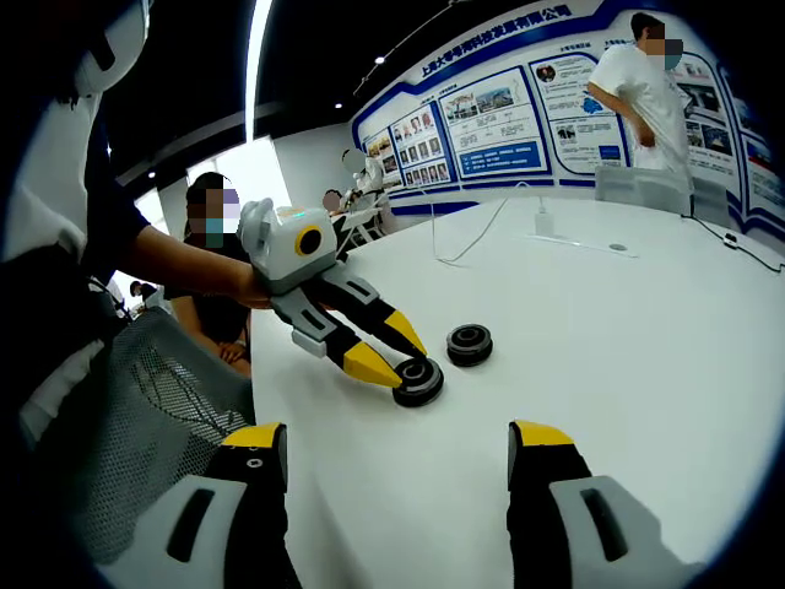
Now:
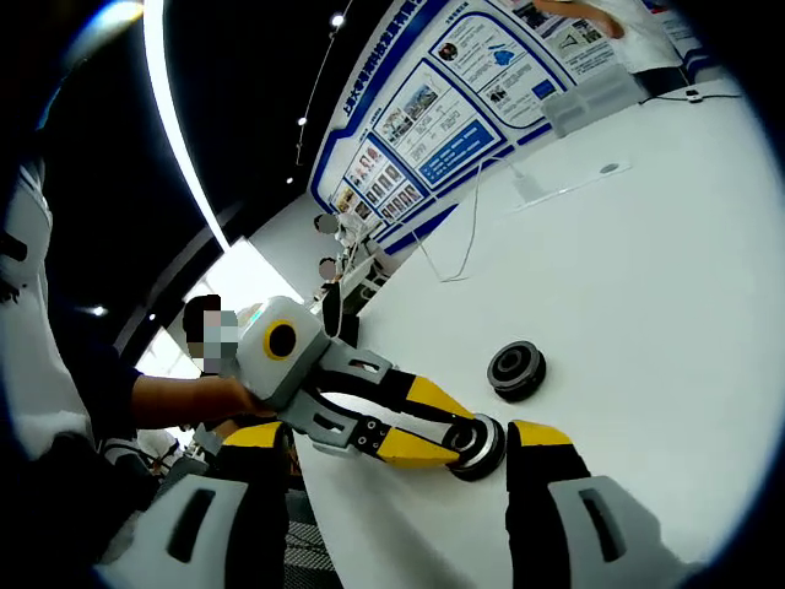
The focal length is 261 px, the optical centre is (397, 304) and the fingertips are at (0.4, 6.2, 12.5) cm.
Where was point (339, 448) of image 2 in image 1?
[314, 341]
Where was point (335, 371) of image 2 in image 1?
[333, 284]
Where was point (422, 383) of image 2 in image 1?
[399, 316]
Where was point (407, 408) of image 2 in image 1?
[379, 331]
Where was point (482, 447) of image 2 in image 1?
[423, 382]
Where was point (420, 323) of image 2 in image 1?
[404, 281]
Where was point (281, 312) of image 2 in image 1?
[317, 220]
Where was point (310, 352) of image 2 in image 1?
[323, 261]
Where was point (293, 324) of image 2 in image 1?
[322, 234]
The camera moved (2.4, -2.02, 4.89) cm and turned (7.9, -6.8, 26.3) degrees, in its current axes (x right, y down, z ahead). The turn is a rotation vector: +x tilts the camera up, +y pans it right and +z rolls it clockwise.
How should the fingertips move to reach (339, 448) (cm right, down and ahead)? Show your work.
Match in image 1: (314, 341)
Lens distortion: too large to triangulate
Depth by eye ≈ 14.4 cm
Right of the camera ≈ -3.7 cm
Down from the camera ≈ 9.1 cm
From the fingertips = (right, down, depth) − fingertips = (-3.7, 9.1, 14.4) − (0.4, 6.2, 12.5) = (-4.1, 2.9, 1.9) cm
If I closed now, would that point be between the fingertips? no
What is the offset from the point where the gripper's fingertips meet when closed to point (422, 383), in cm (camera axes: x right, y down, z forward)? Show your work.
Match in image 1: (399, 316)
Lens distortion: too large to triangulate
Depth by eye ≈ 16.5 cm
Right of the camera ≈ 1.6 cm
Down from the camera ≈ 5.2 cm
From the fingertips = (right, down, depth) − fingertips = (1.6, 5.2, 16.5) − (0.4, 6.2, 12.5) = (1.2, -1.0, 4.0) cm
If I closed now, would that point be between the fingertips? no
